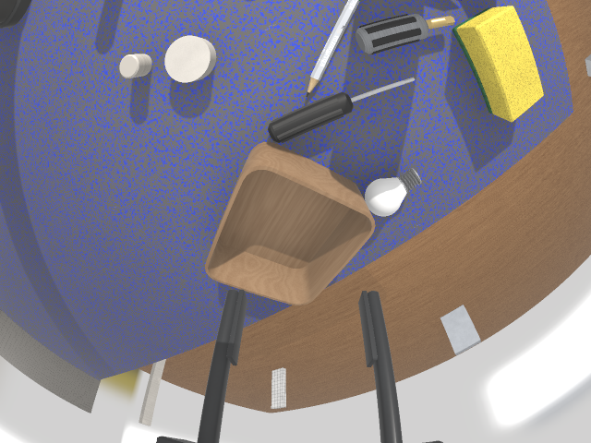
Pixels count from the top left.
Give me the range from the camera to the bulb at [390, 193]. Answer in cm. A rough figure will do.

20

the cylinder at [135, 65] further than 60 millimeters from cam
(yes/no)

yes

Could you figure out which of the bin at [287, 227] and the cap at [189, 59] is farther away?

bin

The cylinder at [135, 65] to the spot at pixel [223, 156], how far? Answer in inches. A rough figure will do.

4

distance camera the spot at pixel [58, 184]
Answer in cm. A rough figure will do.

21

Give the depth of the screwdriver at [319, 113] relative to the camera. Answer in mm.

171

